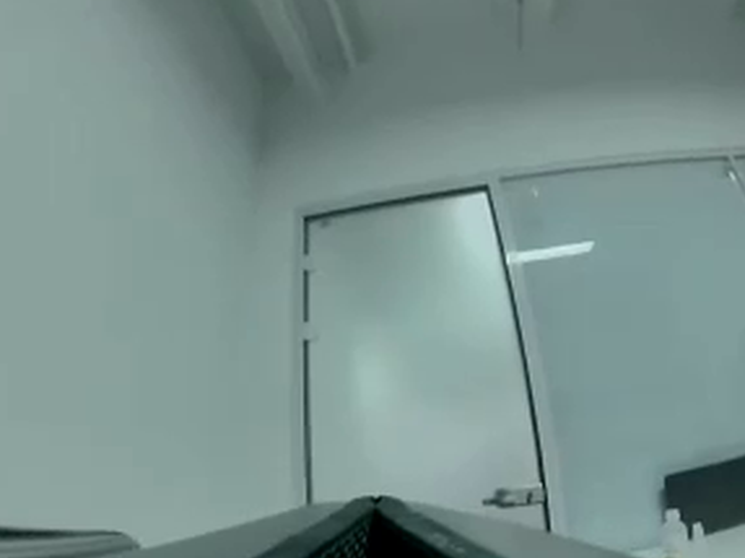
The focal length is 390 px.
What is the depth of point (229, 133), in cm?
171.5
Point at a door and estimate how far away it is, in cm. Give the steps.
Location: (406, 377)
Endpoints: (305, 368), (522, 356)
Span in the image = sqrt((522 - 305)^2 + (368 - 356)^2) = 217 px
Physical span: about 85.7 cm
Depth = focal length * physical span / span in the image = 390 * 85.7 / 217 = 154.0 cm
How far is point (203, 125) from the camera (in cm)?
150.9
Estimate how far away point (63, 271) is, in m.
0.819
